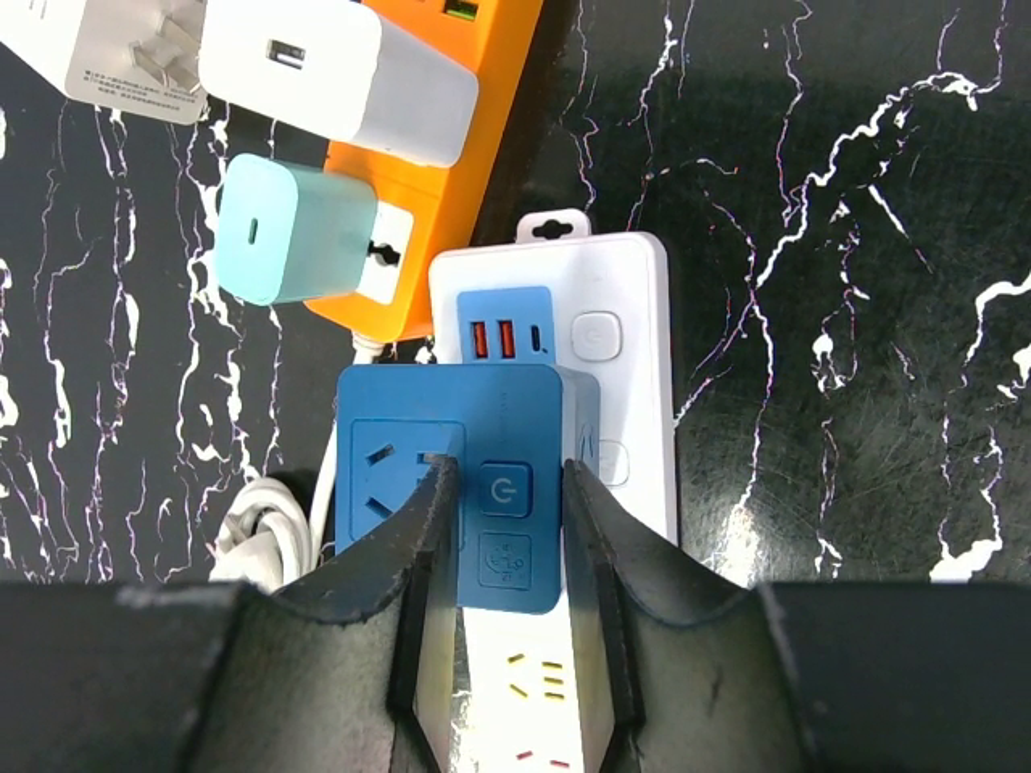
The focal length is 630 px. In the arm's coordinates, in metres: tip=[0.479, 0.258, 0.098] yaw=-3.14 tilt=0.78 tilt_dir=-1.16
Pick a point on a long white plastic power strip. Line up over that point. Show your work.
Long white plastic power strip: at (637, 419)
Going straight down, the gripper lands at: (514, 475)
Gap right in the image ≈ 0.017 m
Gap up in the image ≈ 0.002 m
Image right, in the arm's axes = (cos(yaw), sin(yaw)) = (cos(-3.14), sin(-3.14)) = (-1.000, -0.002)
Image up, in the arm's axes = (-sin(yaw), cos(yaw)) = (0.002, -1.000)
Move = gap right * image right + gap up * image up = 0.017 * (-1.000, -0.002) + 0.002 * (0.002, -1.000) = (-0.017, -0.002) m
Target = tip + move = (0.479, 0.258) + (-0.017, -0.002) = (0.462, 0.256) m
Length of the move = sqrt((-0.017)^2 + (-0.002)^2) = 0.017 m
Lined up before moving (within 0.02 m)? 0.017 < 0.02, so yes
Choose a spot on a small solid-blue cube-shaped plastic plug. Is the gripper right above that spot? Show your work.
Small solid-blue cube-shaped plastic plug: at (387, 427)
Going straight down, the gripper lands at: (514, 475)
Gap right in the image ≈ -0.031 m
Gap up in the image ≈ 0.010 m
Image right, in the arm's axes = (cos(yaw), sin(yaw)) = (cos(-3.14), sin(-3.14)) = (-1.000, -0.002)
Image up, in the arm's axes = (-sin(yaw), cos(yaw)) = (0.002, -1.000)
Move = gap right * image right + gap up * image up = -0.031 * (-1.000, -0.002) + 0.010 * (0.002, -1.000) = (0.031, -0.010) m
Target = tip + move = (0.479, 0.258) + (0.031, -0.010) = (0.510, 0.248) m
Length of the move = sqrt(0.031^2 + (-0.010)^2) = 0.033 m
Lined up (within 0.02 m)? 0.033 >= 0.02, so no
